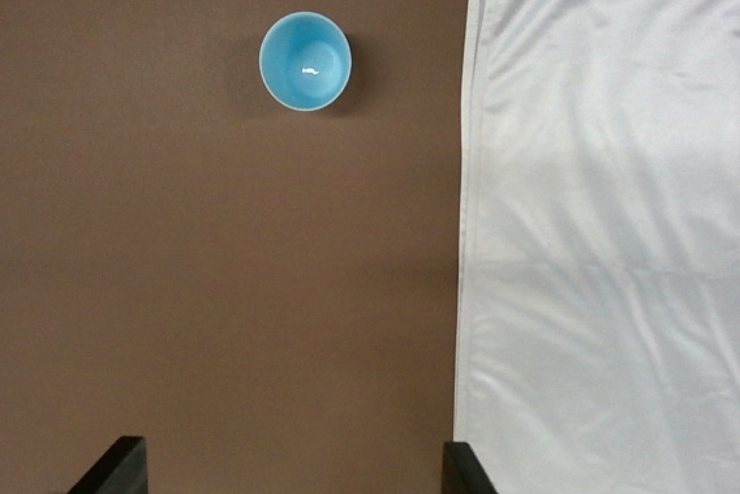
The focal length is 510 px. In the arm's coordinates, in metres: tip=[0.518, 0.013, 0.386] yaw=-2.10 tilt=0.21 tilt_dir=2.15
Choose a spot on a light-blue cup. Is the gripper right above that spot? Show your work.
Light-blue cup: at (304, 52)
Where the gripper would land: (351, 231)
Error right in the picture ~ -0.044 m
Error up in the picture ~ 0.178 m
Picture right, in the arm's axes = (cos(yaw), sin(yaw)) = (cos(-2.10), sin(-2.10)) = (-0.505, -0.863)
Picture up, in the arm's axes = (-sin(yaw), cos(yaw)) = (0.863, -0.505)
Move = error right * picture right + error up * picture up = -0.044 * (-0.505, -0.863) + 0.178 * (0.863, -0.505) = (0.176, -0.052) m
New position = tip + move = (0.518, 0.013) + (0.176, -0.052) = (0.694, -0.039) m
Length of the move = sqrt(0.176**2 + (-0.052)**2) = 0.184 m
Lined up (within 0.02 m)? 0.184 >= 0.02, so no
